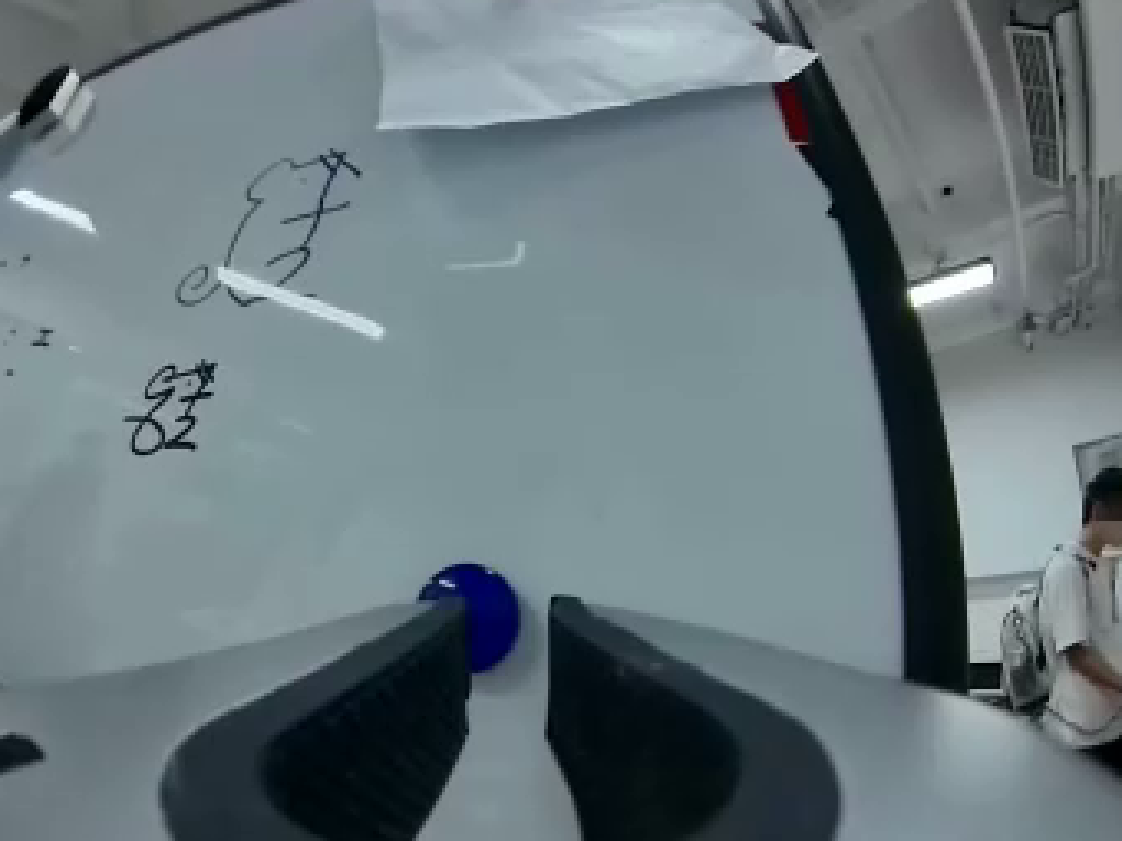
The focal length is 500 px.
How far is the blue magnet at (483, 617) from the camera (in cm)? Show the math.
Real size ≈ 2.8 cm
Endpoints: (448, 568), (508, 652)
Apparent size = √((508 − 448)² + (652 − 568)²) = 103 px
Depth = focal length × real size / apparent size = 500 × 2.8 / 103 = 13.6 cm
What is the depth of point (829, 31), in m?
1.644
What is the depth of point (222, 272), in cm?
22.1
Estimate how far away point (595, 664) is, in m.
0.089
